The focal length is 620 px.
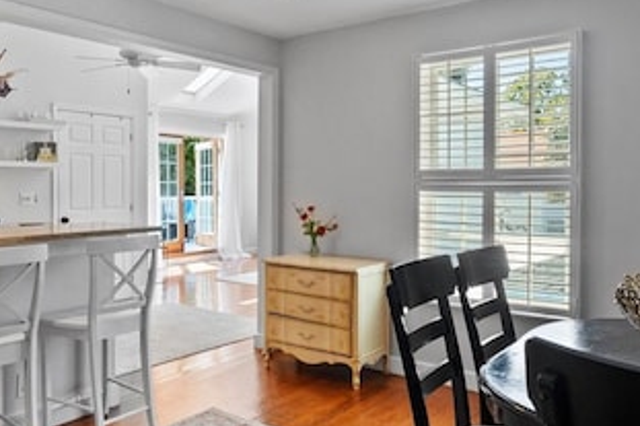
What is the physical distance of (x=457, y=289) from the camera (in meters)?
2.35

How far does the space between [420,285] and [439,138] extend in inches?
89.0

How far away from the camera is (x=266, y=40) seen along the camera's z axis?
15.6 feet

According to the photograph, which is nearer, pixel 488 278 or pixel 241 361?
pixel 488 278

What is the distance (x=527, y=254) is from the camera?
3.83 m

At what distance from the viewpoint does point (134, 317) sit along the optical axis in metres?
3.13

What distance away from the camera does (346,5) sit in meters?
4.01

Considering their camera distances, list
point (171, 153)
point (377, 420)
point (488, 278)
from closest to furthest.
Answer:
point (488, 278)
point (377, 420)
point (171, 153)

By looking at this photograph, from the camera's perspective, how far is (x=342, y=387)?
4112 millimetres

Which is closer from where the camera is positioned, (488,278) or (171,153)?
(488,278)

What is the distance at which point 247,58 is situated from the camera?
4.56 meters

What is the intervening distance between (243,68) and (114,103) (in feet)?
8.59

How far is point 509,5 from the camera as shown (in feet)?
12.7

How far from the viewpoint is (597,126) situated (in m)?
3.61

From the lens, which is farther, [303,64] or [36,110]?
[36,110]

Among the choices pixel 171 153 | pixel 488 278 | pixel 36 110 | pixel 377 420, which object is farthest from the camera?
pixel 171 153

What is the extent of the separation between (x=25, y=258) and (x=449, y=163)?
105 inches

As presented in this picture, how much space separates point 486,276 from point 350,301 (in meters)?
1.74

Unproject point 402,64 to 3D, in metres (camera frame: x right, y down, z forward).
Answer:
(0.55, -1.03, 4.32)

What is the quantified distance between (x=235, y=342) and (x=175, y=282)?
3.18m

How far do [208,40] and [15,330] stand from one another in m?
2.34

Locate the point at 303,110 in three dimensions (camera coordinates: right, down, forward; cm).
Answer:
(-14, -80, 480)

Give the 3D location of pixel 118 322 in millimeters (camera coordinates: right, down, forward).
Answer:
(-1021, 548, 3049)
